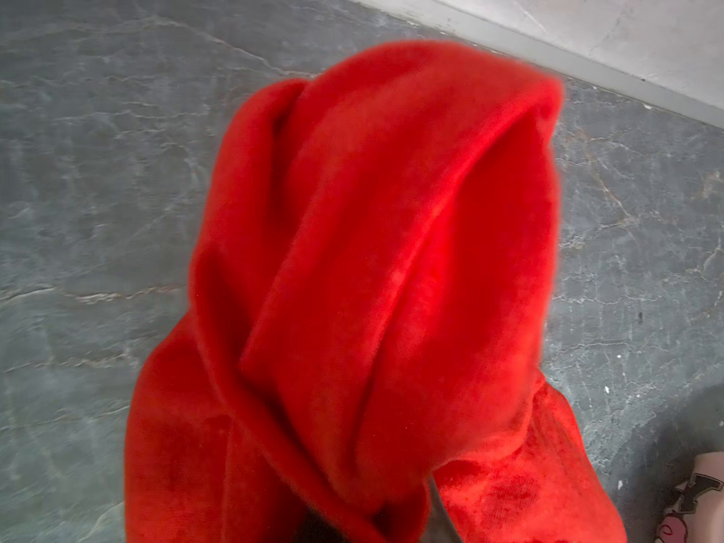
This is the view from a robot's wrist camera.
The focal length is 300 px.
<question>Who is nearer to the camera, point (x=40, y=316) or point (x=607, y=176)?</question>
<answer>point (x=40, y=316)</answer>
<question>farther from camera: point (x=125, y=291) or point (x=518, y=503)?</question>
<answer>point (x=125, y=291)</answer>
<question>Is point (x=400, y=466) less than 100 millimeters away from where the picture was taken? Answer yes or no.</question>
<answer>yes</answer>
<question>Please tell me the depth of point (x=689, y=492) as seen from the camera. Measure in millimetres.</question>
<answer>223</answer>
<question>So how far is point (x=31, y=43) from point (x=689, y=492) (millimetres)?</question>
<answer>473</answer>
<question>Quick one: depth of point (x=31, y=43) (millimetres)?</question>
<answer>138</answer>
